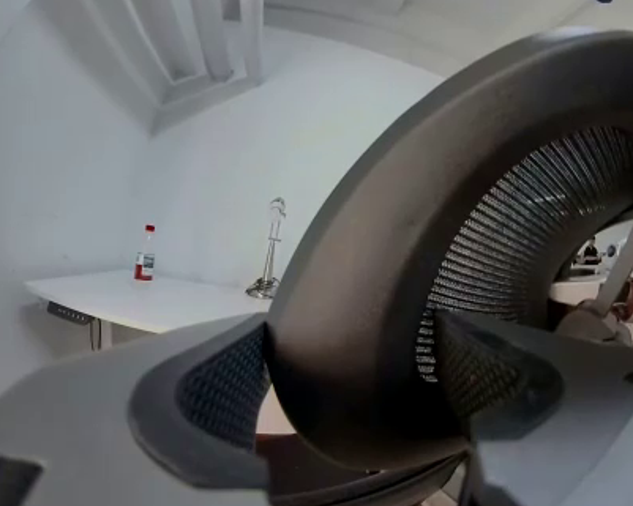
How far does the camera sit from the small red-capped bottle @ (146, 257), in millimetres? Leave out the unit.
780

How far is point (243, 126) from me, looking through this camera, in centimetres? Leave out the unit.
115.0

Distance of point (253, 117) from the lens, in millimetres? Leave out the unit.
1155

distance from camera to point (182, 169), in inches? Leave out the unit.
43.6

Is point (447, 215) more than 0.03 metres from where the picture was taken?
Yes.

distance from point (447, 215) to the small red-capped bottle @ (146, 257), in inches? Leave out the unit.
37.9

